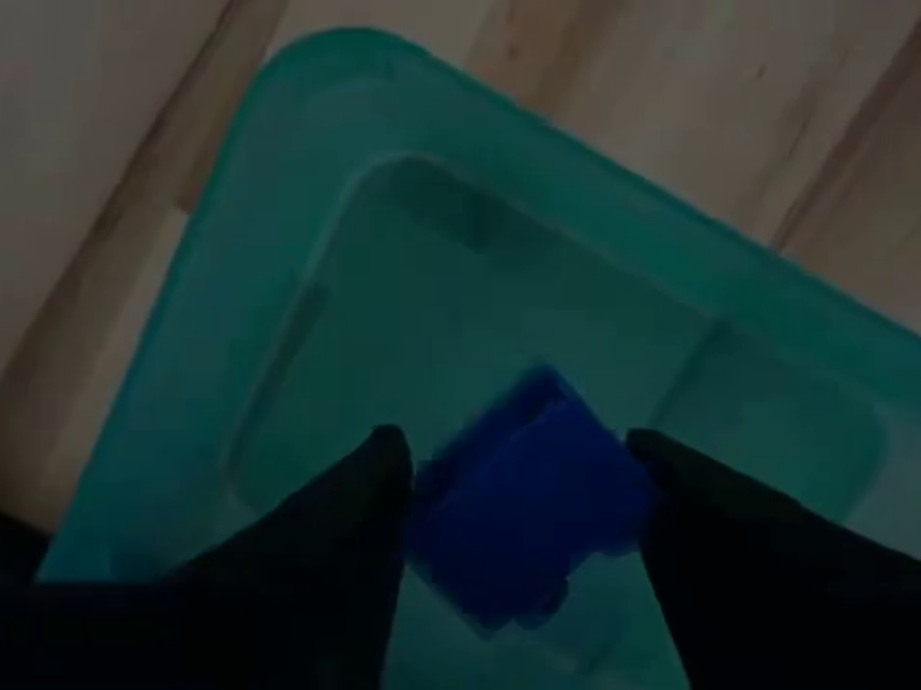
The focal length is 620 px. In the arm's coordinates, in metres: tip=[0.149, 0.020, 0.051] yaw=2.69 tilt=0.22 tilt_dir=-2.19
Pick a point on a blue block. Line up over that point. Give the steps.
Blue block: at (524, 501)
Going straight down, the gripper lands at: (524, 459)
Error right in the image ≈ -0.003 m
Error up in the image ≈ 0.001 m
Image right, in the arm's axes = (cos(yaw), sin(yaw)) = (cos(2.69), sin(2.69)) = (-0.900, 0.436)
Image up, in the arm's axes = (-sin(yaw), cos(yaw)) = (-0.436, -0.900)
Move = error right × image right + error up × image up = -0.003 × (-0.900, 0.436) + 0.001 × (-0.436, -0.900) = (0.002, -0.002) m
Goal = tip + move = (0.149, 0.020) + (0.002, -0.002) = (0.151, 0.018) m
Distance to move = √(0.002² + (-0.002)²) = 0.003 m
Lined up before the move (within 0.02 m)? 0.003 < 0.02, so yes
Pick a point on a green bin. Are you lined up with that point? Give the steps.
Green bin: at (233, 288)
Going straight down, the gripper lands at: (524, 459)
Error right in the image ≈ -0.069 m
Error up in the image ≈ 0.029 m
Image right, in the arm's axes = (cos(yaw), sin(yaw)) = (cos(2.69), sin(2.69)) = (-0.900, 0.436)
Image up, in the arm's axes = (-sin(yaw), cos(yaw)) = (-0.436, -0.900)
Move = error right × image right + error up × image up = -0.069 × (-0.900, 0.436) + 0.029 × (-0.436, -0.900) = (0.049, -0.056) m
Goal = tip + move = (0.149, 0.020) + (0.049, -0.056) = (0.198, -0.036) m
Distance to move = √(0.049² + (-0.056)²) = 0.074 m
Lined up (within 0.02 m)? 0.074 ≥ 0.02, so no
